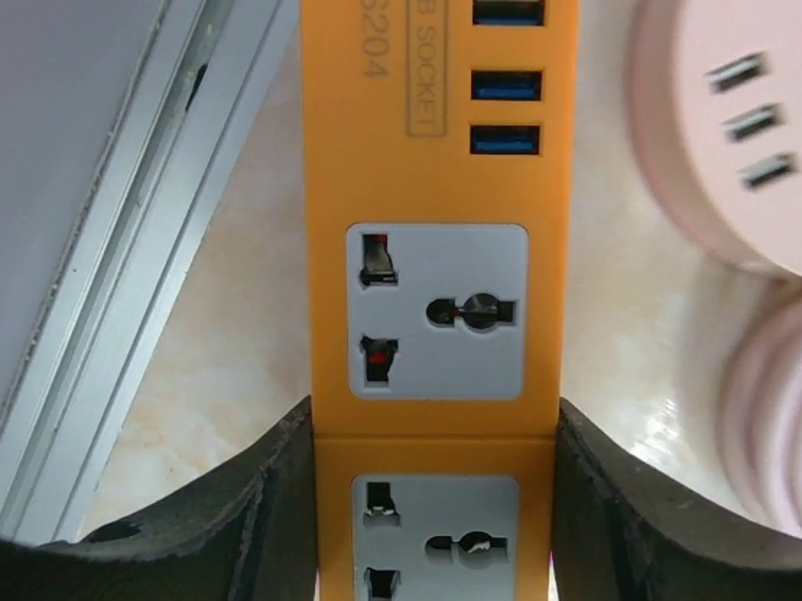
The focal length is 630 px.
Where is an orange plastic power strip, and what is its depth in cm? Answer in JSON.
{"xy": [395, 41], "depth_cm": 10.6}
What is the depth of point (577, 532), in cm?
11.1
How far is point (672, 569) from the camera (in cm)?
6.7
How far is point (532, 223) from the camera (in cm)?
11.2
